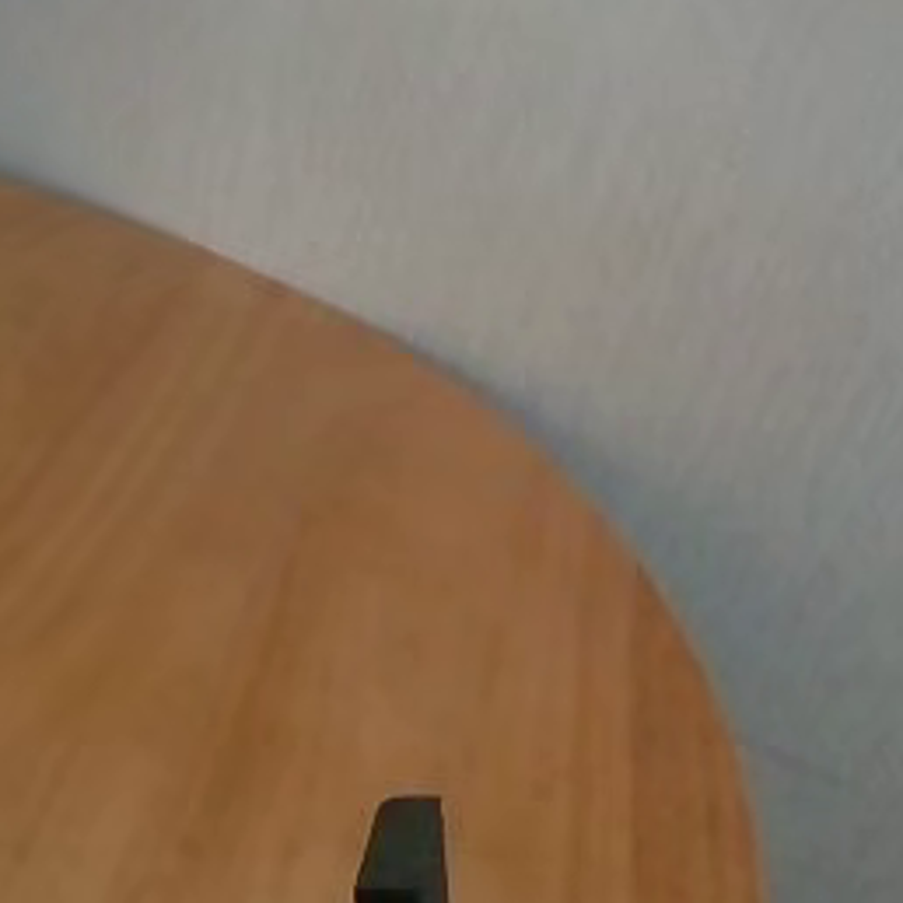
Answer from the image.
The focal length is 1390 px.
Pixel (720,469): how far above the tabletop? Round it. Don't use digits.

zero inches

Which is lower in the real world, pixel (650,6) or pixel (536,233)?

pixel (536,233)

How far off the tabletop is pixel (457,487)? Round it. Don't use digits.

zero inches

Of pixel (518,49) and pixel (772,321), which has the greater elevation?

pixel (518,49)

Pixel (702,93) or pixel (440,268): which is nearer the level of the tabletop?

pixel (440,268)

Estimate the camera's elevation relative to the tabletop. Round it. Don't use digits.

ten inches

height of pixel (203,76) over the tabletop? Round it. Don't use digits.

three inches

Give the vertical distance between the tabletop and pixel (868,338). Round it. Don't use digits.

three inches

